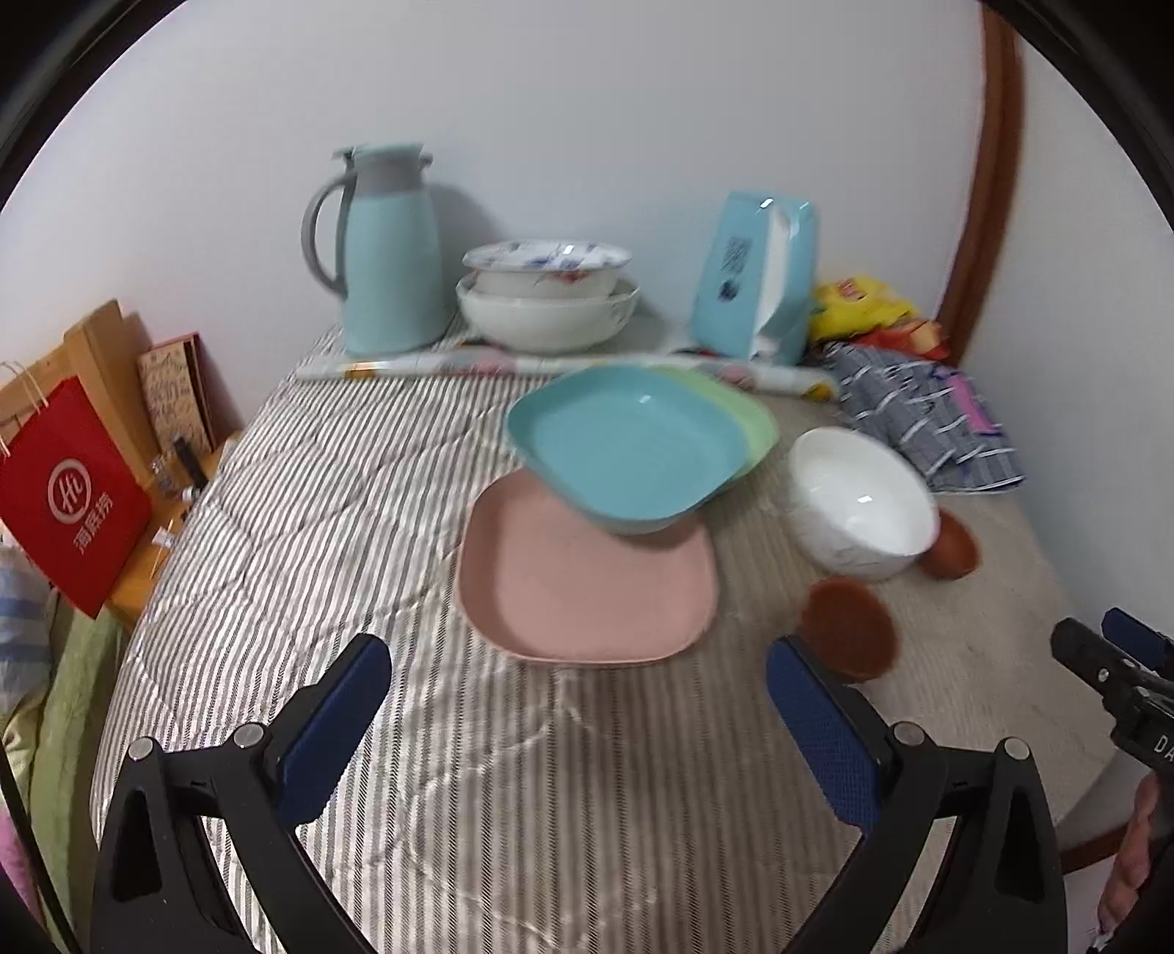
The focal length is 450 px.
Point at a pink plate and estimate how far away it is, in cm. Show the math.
Pixel: (560, 591)
Edges: (461, 548), (713, 614)
Apparent size = √((713 - 461)² + (614 - 548)²) = 260 px
Actual size ≈ 14.5 cm
Distance = focal length × actual size / apparent size = 450 × 14.5 / 260 = 25.1 cm
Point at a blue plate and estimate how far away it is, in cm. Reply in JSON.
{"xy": [633, 448], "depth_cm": 30.2}
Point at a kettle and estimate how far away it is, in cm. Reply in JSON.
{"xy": [389, 286], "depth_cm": 39.9}
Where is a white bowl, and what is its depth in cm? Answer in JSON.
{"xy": [862, 511], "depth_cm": 30.4}
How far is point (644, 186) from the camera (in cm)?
45.3
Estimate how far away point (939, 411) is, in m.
0.397
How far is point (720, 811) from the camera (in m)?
0.179
